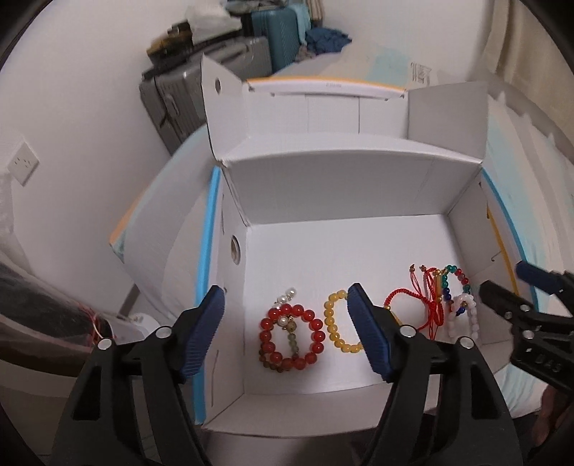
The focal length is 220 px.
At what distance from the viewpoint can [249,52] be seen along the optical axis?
549mm

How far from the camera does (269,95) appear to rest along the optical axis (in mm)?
356

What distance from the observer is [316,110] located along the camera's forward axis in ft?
1.225

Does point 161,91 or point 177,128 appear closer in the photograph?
point 161,91

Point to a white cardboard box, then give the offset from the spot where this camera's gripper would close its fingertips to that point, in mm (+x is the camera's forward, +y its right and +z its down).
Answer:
[341,244], offset (153, 74, -23)

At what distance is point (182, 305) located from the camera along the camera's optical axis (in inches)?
11.03

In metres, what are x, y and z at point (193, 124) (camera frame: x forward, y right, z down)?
(0.556, -0.272, -0.330)

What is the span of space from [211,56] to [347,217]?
612 millimetres

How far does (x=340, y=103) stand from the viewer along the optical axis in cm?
36.5

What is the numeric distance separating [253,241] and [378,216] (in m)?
0.181

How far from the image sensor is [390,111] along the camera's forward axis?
36.9 cm

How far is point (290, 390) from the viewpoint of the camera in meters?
0.201

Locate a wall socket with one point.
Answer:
[23, 163]

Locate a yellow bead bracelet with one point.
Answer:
[332,323]

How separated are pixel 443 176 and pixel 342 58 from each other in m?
0.841

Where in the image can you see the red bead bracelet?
(316, 336)

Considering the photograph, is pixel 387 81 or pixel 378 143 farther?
pixel 387 81

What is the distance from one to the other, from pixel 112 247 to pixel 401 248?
53.2 centimetres

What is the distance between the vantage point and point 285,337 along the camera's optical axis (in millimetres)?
231

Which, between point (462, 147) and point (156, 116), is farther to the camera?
point (156, 116)

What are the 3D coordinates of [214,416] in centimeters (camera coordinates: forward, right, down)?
(12.1, -5.5, 14.0)
